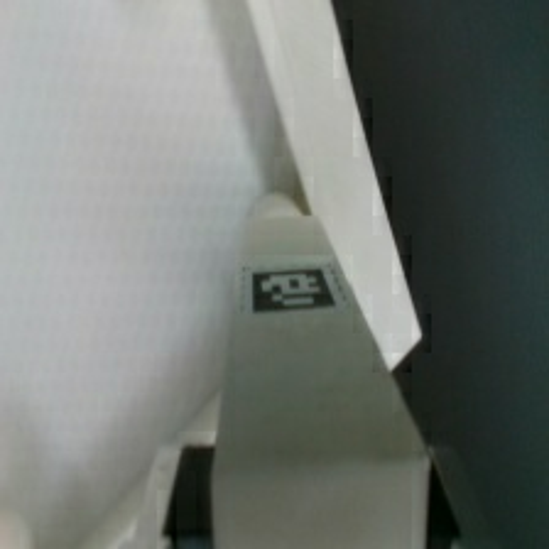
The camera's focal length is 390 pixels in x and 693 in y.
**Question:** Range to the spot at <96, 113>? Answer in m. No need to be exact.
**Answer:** 0.17 m

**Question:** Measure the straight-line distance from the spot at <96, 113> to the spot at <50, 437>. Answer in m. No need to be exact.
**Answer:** 0.09 m

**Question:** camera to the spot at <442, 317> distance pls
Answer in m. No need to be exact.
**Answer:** 0.20 m

